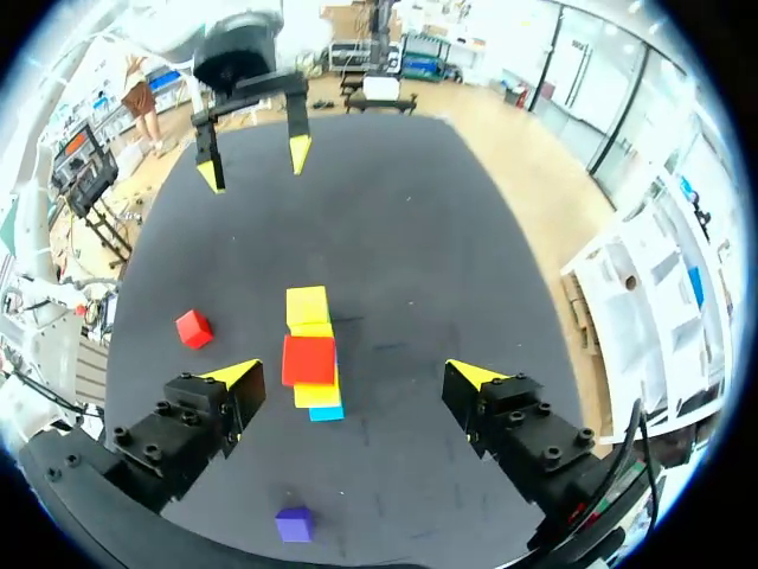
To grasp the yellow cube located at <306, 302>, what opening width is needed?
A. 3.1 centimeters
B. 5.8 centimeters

A

